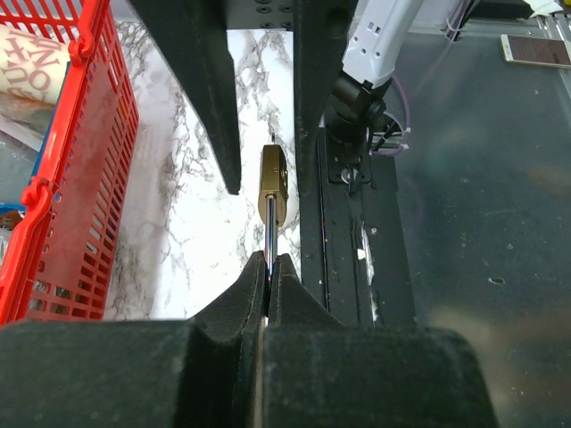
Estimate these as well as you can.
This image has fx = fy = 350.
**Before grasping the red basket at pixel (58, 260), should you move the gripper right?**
Nope

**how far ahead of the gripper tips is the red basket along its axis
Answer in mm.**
Estimated 93 mm.

